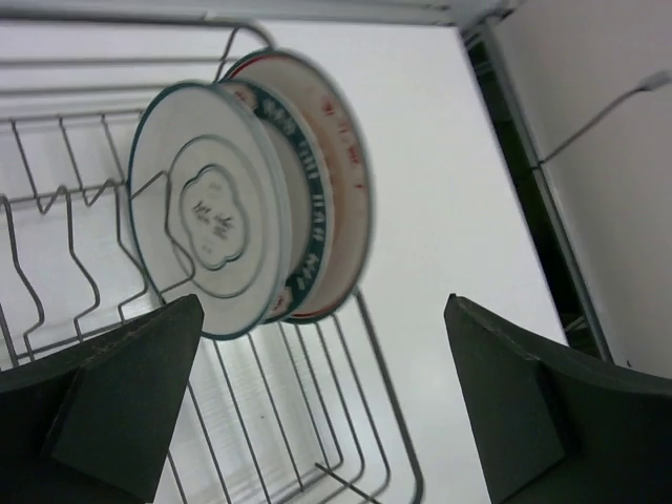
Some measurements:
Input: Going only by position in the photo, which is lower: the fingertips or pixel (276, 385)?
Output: Pixel (276, 385).
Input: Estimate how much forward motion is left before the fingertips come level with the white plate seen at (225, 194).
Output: 120 millimetres.
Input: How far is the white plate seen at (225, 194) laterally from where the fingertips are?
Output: 67 millimetres to the left.
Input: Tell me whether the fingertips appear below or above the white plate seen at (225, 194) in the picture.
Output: Below.
